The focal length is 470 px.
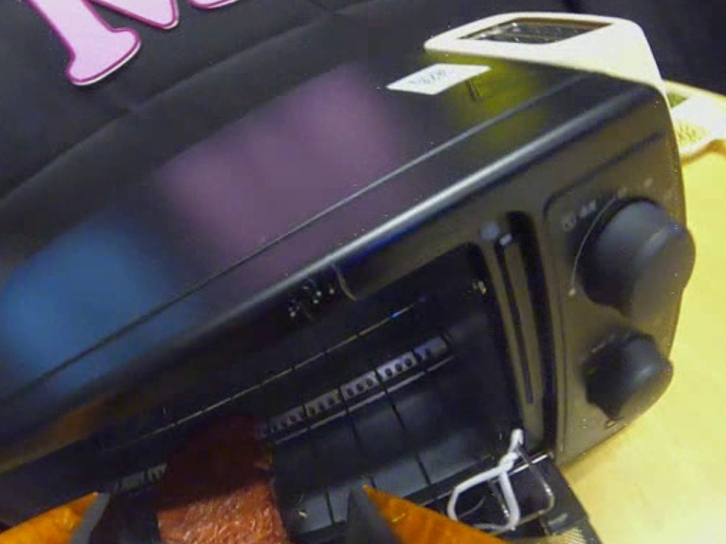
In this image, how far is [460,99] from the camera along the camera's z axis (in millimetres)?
144

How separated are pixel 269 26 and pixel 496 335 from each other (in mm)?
609

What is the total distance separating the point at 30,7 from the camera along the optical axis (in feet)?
1.382

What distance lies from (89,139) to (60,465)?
20.19 inches

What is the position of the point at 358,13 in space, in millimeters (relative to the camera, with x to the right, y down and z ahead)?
(27, -439, 604)

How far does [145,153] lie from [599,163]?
1.963 ft

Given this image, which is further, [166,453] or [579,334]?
[166,453]

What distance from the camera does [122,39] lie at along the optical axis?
498 mm

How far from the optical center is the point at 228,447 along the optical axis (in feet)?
0.627

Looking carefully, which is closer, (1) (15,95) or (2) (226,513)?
(2) (226,513)

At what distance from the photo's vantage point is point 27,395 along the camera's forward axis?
4.29 inches

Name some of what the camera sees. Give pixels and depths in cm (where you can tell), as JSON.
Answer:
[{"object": "white appliance", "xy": [546, 40], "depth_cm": 28.4}, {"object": "black toaster oven", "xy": [294, 191], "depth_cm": 13.9}, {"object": "wire rack", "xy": [380, 405]}]

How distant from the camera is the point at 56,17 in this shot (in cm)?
44.5

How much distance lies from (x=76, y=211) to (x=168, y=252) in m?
0.533

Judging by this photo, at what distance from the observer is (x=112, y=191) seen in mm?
570

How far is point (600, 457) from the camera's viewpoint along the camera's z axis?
20.7 cm

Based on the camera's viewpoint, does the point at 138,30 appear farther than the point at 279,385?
Yes

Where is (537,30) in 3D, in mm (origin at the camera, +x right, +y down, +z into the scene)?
(165, -227, 324)
